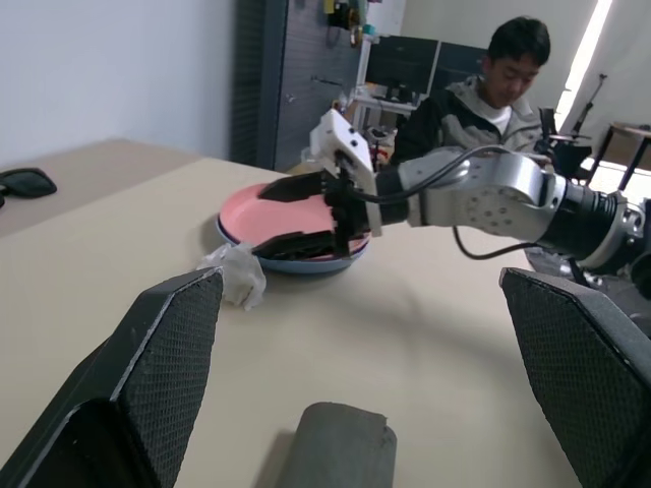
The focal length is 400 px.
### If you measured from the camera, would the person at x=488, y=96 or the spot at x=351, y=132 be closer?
The spot at x=351, y=132, I think.

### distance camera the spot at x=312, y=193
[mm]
It's roughly 389 mm from the lens.

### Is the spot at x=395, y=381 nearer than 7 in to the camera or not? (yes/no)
No.

